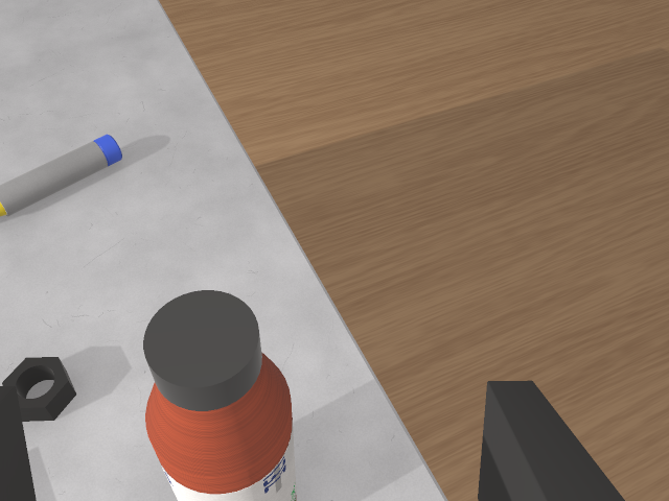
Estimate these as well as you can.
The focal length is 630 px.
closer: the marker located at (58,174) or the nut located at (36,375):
the nut
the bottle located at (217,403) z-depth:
0.165 m
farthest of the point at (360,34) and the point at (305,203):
the point at (360,34)
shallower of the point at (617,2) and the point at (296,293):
the point at (296,293)
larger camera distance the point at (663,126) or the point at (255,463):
the point at (663,126)
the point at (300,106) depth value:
1.620 m
